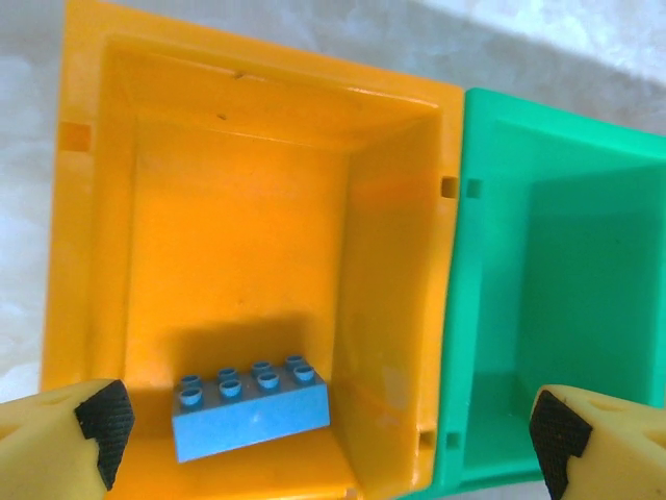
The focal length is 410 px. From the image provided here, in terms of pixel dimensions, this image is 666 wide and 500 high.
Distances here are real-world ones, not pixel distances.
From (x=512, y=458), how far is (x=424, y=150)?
0.16m

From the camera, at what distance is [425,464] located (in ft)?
0.47

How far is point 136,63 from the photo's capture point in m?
0.11

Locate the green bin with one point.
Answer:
(562, 313)

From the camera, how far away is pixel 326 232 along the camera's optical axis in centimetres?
20.6

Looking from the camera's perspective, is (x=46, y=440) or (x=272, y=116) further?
(x=272, y=116)

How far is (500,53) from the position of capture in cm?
23.8

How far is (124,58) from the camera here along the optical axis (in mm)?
109

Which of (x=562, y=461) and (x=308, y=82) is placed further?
(x=308, y=82)

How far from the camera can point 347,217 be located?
207mm

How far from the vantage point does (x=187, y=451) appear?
0.16 metres

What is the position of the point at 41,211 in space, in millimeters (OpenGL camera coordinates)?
(-117, 17, -166)

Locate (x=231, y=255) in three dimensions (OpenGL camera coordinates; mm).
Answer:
(-44, -1, -191)

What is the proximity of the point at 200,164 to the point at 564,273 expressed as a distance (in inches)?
7.85

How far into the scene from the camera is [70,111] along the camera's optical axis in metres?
0.10

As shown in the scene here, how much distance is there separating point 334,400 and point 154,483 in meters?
0.09

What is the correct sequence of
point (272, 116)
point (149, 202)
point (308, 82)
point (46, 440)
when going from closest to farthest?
point (46, 440)
point (308, 82)
point (272, 116)
point (149, 202)

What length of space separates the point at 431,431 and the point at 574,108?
22.9 cm
